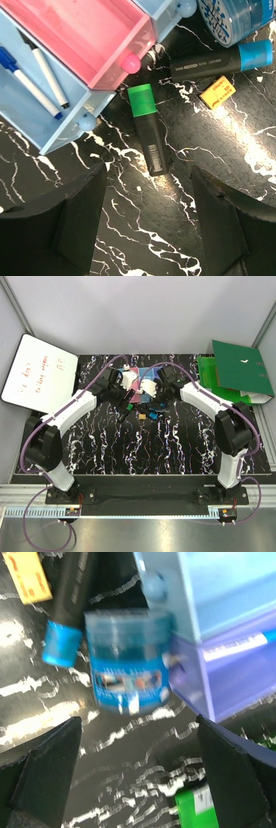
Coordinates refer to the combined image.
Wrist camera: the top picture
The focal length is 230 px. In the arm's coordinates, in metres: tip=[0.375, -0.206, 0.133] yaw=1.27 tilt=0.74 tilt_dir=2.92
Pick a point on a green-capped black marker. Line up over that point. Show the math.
Green-capped black marker: at (147, 129)
Going straight down, the gripper lands at: (157, 144)
Gap right in the image ~ -0.011 m
Gap up in the image ~ 0.016 m
Image right, in the arm's axes = (cos(yaw), sin(yaw)) = (cos(1.27), sin(1.27)) = (0.296, 0.955)
Image up, in the arm's axes = (-sin(yaw), cos(yaw)) = (-0.955, 0.296)
Move = gap right * image right + gap up * image up = -0.011 * (0.296, 0.955) + 0.016 * (-0.955, 0.296) = (-0.019, -0.006) m
New position = tip + move = (0.375, -0.206) + (-0.019, -0.006) = (0.356, -0.212) m
Distance to move = sqrt((-0.019)**2 + (-0.006)**2) = 0.01992 m
Lined up already (within 0.02 m)? 0.01992 < 0.02, so yes
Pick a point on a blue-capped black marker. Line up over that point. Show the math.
Blue-capped black marker: at (220, 62)
Going straight down, the gripper lands at: (157, 144)
Gap right in the image ~ 0.065 m
Gap up in the image ~ 0.089 m
Image right, in the arm's axes = (cos(yaw), sin(yaw)) = (cos(1.27), sin(1.27)) = (0.296, 0.955)
Image up, in the arm's axes = (-sin(yaw), cos(yaw)) = (-0.955, 0.296)
Move = gap right * image right + gap up * image up = 0.065 * (0.296, 0.955) + 0.089 * (-0.955, 0.296) = (-0.066, 0.088) m
New position = tip + move = (0.375, -0.206) + (-0.066, 0.088) = (0.309, -0.118) m
Distance to move = sqrt((-0.066)**2 + 0.088**2) = 0.110 m
Lined up already (within 0.02 m)? 0.110 >= 0.02, so no
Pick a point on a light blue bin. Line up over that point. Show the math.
Light blue bin: at (1, 109)
Going straight down, the gripper lands at: (157, 144)
Gap right in the image ~ -0.139 m
Gap up in the image ~ 0.037 m
Image right, in the arm's axes = (cos(yaw), sin(yaw)) = (cos(1.27), sin(1.27)) = (0.296, 0.955)
Image up, in the arm's axes = (-sin(yaw), cos(yaw)) = (-0.955, 0.296)
Move = gap right * image right + gap up * image up = -0.139 * (0.296, 0.955) + 0.037 * (-0.955, 0.296) = (-0.076, -0.122) m
New position = tip + move = (0.375, -0.206) + (-0.076, -0.122) = (0.299, -0.328) m
Distance to move = sqrt((-0.076)**2 + (-0.122)**2) = 0.144 m
Lined up already (within 0.02 m)? 0.144 >= 0.02, so no
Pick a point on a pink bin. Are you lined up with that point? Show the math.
Pink bin: at (82, 34)
Going straight down, the gripper lands at: (157, 144)
Gap right in the image ~ -0.086 m
Gap up in the image ~ 0.121 m
Image right, in the arm's axes = (cos(yaw), sin(yaw)) = (cos(1.27), sin(1.27)) = (0.296, 0.955)
Image up, in the arm's axes = (-sin(yaw), cos(yaw)) = (-0.955, 0.296)
Move = gap right * image right + gap up * image up = -0.086 * (0.296, 0.955) + 0.121 * (-0.955, 0.296) = (-0.141, -0.046) m
New position = tip + move = (0.375, -0.206) + (-0.141, -0.046) = (0.234, -0.252) m
Distance to move = sqrt((-0.141)**2 + (-0.046)**2) = 0.148 m
Lined up (within 0.02 m)? 0.148 >= 0.02, so no
